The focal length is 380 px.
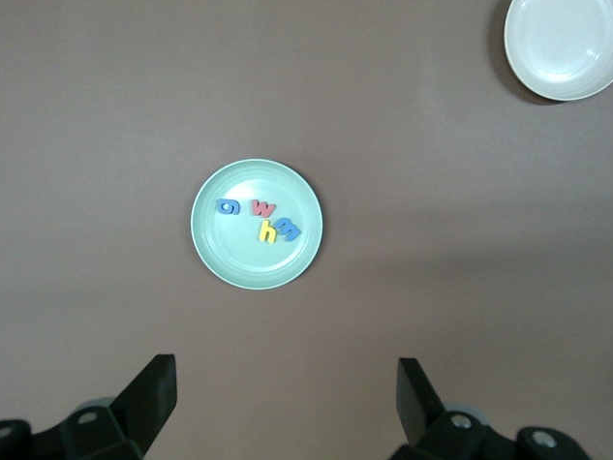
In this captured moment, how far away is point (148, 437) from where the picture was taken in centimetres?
12.6

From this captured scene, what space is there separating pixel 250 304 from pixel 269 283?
5.8 cm

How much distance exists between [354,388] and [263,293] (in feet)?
0.741

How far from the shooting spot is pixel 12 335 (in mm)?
613

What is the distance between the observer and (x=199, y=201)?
1.872 ft

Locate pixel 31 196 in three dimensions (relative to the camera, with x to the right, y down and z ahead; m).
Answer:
(-0.430, -0.053, 0.587)

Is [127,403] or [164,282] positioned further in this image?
[164,282]

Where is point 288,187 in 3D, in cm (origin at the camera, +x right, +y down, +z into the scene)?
(-2.8, -6.6, 58.3)

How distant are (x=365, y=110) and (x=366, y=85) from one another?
0.123 ft

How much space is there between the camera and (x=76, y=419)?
103 millimetres

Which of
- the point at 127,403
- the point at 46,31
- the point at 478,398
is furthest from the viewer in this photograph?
the point at 478,398

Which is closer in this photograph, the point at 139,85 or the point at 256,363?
the point at 139,85

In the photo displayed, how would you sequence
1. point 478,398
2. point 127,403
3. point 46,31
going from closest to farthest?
1. point 127,403
2. point 46,31
3. point 478,398

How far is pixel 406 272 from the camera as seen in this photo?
609mm

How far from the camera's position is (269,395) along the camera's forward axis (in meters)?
0.631

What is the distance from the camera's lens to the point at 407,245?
60.4 centimetres

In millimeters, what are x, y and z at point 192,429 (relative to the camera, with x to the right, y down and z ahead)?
(-196, 342, 637)

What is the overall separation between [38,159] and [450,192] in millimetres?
646

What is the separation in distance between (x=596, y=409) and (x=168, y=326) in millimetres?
752

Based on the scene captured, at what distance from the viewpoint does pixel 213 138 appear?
22.83 inches

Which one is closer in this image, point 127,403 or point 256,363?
point 127,403

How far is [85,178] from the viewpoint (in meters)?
0.585

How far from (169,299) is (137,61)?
1.216 ft
